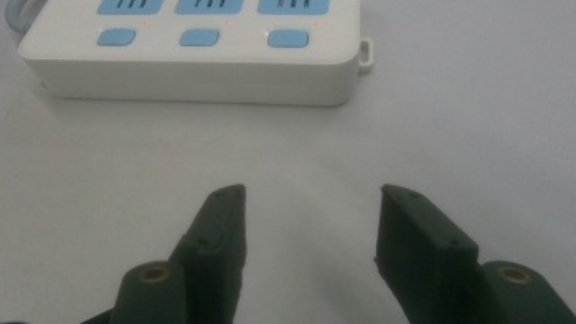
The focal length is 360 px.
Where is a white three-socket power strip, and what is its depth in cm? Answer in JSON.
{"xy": [190, 45], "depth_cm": 16.6}
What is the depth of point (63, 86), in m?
0.185
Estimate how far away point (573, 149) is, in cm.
15.9
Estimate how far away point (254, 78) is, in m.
0.167
